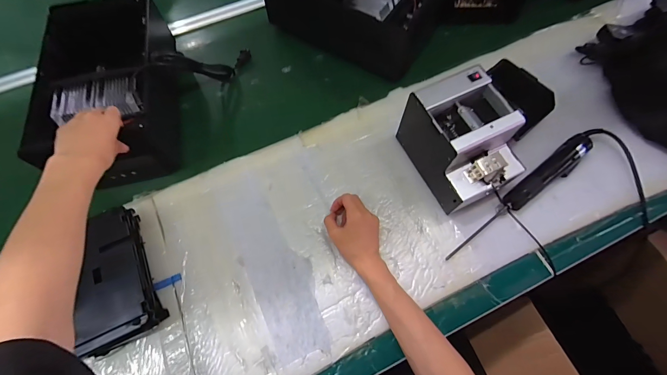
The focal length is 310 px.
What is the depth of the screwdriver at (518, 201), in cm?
54.3
